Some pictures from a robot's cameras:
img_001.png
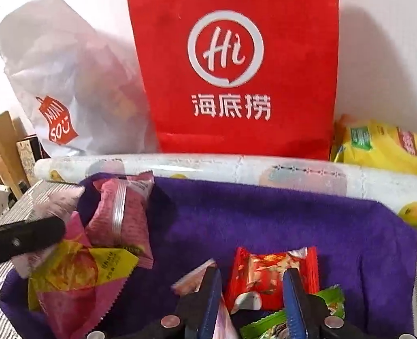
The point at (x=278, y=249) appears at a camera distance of 19.6 centimeters.
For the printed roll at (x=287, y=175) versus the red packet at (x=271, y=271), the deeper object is the printed roll.
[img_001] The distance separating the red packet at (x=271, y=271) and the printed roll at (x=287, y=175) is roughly 10.0 centimeters.
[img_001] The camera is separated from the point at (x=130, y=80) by 35.3 centimeters.
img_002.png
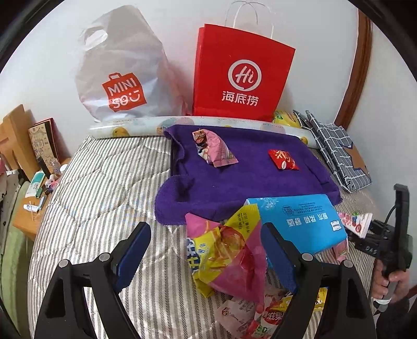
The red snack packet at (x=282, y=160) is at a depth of 30.6 centimeters.
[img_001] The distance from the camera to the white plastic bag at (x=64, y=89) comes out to 29.7 centimeters.
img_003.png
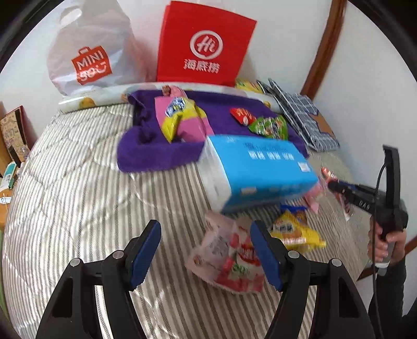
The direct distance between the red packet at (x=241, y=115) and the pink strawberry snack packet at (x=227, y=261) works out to 29.6 centimeters.
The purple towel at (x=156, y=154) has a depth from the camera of 19.1 centimeters.
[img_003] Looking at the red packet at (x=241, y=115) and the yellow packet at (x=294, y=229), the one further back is the red packet.
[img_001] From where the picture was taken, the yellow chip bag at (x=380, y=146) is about 24.0 centimeters away.
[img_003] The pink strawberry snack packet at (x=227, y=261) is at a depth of 12.8 centimeters.
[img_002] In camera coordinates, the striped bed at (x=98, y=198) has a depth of 22.0 centimeters.
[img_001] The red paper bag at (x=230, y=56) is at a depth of 23.7 centimeters.
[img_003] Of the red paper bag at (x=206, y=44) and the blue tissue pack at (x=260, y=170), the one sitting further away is the red paper bag.
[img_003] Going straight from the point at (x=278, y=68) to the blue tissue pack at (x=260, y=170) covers 62.4 centimeters.
